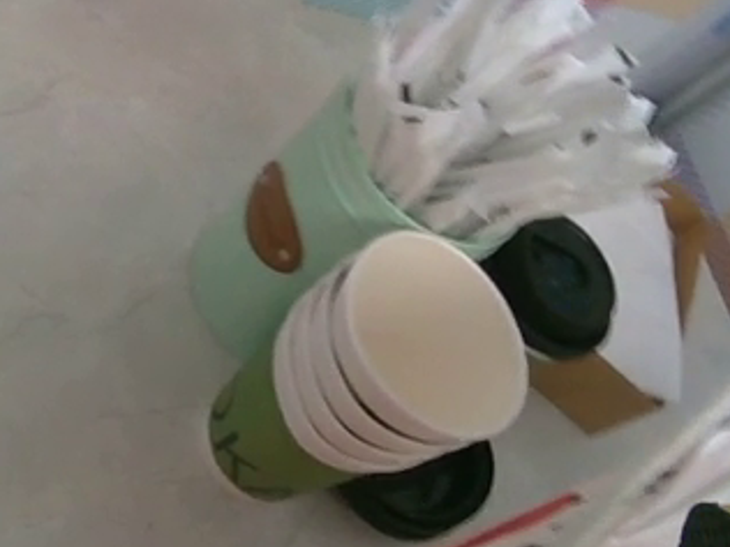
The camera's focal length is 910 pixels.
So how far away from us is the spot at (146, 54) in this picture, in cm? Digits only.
56.1
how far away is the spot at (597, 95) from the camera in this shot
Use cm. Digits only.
39.6
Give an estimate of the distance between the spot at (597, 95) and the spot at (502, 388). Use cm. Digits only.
12.9
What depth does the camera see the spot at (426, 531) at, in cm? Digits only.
47.6
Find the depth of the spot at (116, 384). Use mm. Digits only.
451
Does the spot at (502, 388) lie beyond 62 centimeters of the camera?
No.
